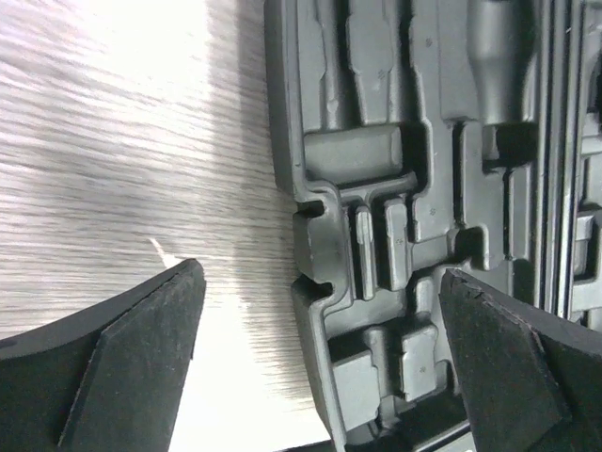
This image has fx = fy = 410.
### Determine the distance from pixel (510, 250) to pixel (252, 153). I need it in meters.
roughly 0.146 m

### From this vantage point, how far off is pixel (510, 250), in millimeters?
roughly 212 mm

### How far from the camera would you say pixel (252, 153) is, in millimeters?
roughly 173 mm

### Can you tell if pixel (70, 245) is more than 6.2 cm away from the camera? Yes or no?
yes

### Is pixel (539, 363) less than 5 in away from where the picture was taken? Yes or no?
yes

